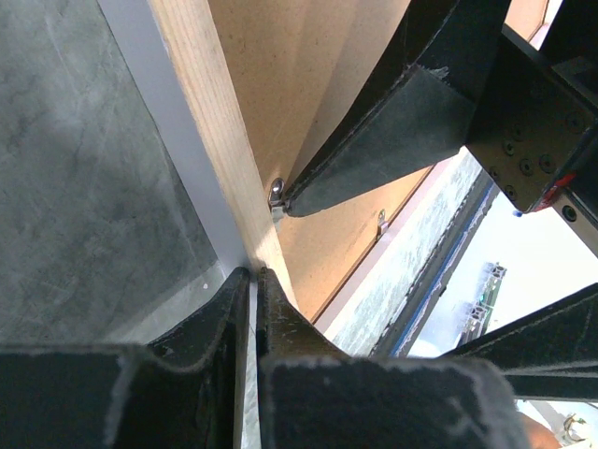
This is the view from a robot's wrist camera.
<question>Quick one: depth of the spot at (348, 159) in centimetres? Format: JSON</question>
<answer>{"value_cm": 14.3}</answer>
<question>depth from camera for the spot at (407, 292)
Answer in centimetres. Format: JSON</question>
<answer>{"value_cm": 40.3}</answer>
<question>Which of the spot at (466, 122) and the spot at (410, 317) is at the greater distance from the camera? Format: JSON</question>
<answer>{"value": "spot at (410, 317)"}</answer>
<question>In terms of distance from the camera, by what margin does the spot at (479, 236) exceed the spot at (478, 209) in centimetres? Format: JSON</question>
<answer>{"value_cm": 8.6}</answer>
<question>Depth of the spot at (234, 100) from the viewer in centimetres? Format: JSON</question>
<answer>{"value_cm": 10.7}</answer>
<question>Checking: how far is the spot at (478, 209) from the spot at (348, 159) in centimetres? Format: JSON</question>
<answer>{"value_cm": 43.0}</answer>
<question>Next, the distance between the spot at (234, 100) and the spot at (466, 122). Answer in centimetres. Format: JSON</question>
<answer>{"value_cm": 9.2}</answer>
